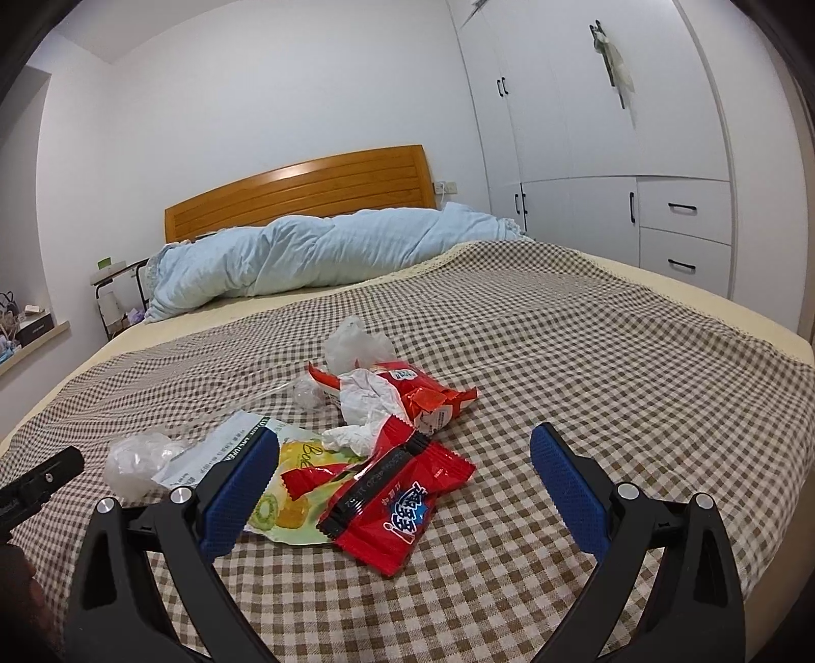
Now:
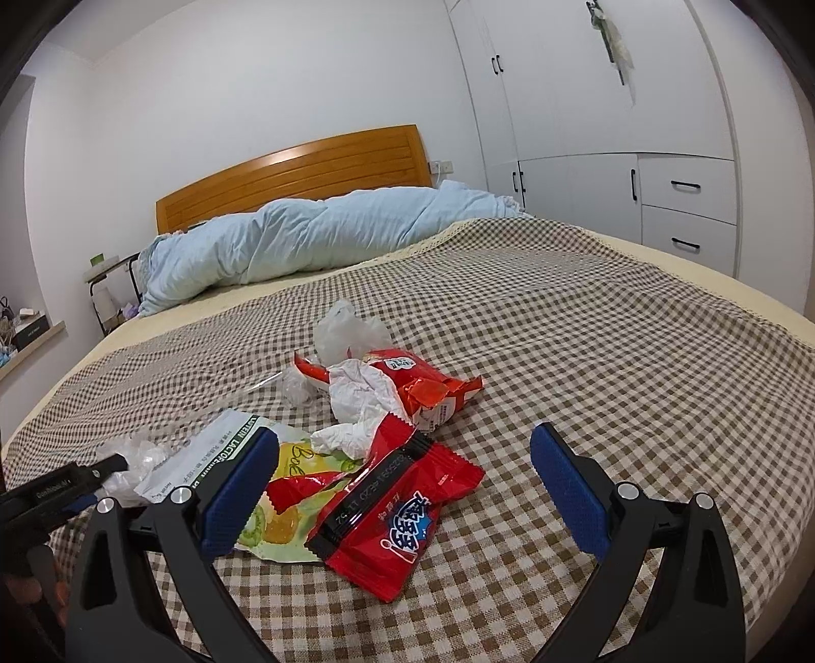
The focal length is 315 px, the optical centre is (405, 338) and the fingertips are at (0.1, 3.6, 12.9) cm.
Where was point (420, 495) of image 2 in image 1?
[418, 485]
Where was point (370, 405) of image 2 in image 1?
[376, 410]
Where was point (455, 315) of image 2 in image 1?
[454, 333]
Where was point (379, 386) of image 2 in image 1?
[384, 393]
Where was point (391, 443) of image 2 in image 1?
[394, 441]
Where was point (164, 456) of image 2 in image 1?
[181, 449]
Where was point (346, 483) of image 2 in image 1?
[352, 475]
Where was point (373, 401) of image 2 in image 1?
[379, 406]
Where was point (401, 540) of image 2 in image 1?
[401, 523]
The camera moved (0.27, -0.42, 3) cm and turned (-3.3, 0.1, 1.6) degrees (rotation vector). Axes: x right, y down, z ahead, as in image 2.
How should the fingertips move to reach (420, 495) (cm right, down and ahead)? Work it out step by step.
Same point in image 1: (418, 485)
Lens distortion: small
With the camera's turn undone = (418, 485) rotated by (3.3, -0.1, -1.6) degrees = (421, 463)
Shift in y = 463 - 495 = -32 px
Pixels from centre = 463 - 338 = 125 px
Depth = (focal length * move down - pixels from centre * move ahead) / shift = (315 * (-0.42) - 125 * 3) / (-32) = (-132.3 - 375) / (-32) = -507.3 / (-32) = 15.9 cm
Right of the camera ≈ 0.9 cm
Down from the camera ≈ 8.8 cm
From the fingertips = (right, down, depth) - fingertips = (0.9, 8.8, 15.9) - (0.1, 3.6, 12.9) = (0.8, 5.2, 3.0) cm
Between the fingers? no
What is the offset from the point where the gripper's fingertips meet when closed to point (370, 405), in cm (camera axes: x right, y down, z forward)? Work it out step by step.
Same point in image 1: (376, 410)
Lens distortion: small
With the camera's turn undone = (376, 410) rotated by (3.3, -0.1, -1.6) degrees = (378, 392)
Shift in y = 392 - 405 = -13 px
Pixels from centre = 392 - 338 = 54 px
Depth = (focal length * move down - pixels from centre * move ahead) / shift = (315 * (-0.42) - 54 * 3) / (-13) = (-132.3 - 162) / (-13) = -294.3 / (-13) = 22.6 cm
Right of the camera ≈ -2.6 cm
Down from the camera ≈ 5.0 cm
From the fingertips = (right, down, depth) - fingertips = (-2.6, 5.0, 22.6) - (0.1, 3.6, 12.9) = (-2.7, 1.4, 9.7) cm
Between the fingers? no
